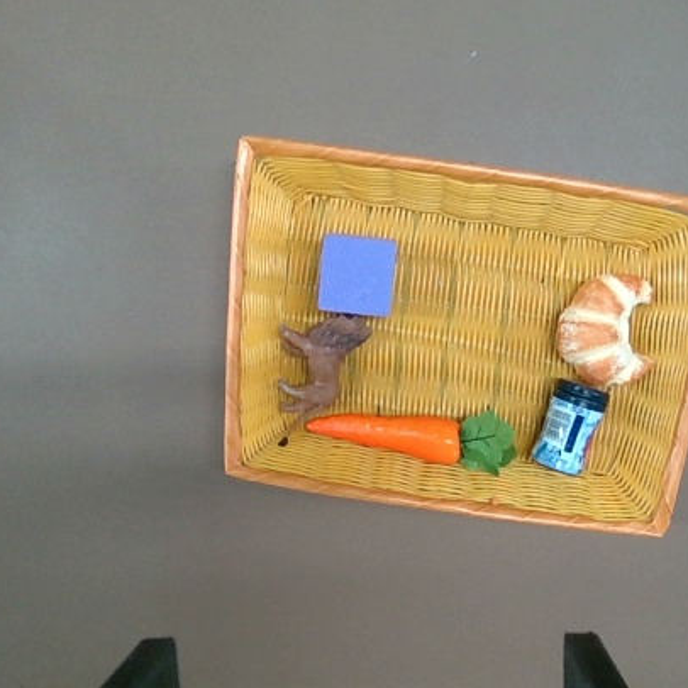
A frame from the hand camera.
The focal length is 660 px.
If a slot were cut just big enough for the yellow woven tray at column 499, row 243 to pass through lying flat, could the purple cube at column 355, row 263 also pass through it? Yes.
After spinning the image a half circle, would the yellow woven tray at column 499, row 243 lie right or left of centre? Left.
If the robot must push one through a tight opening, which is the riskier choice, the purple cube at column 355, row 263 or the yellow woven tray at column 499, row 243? The yellow woven tray.
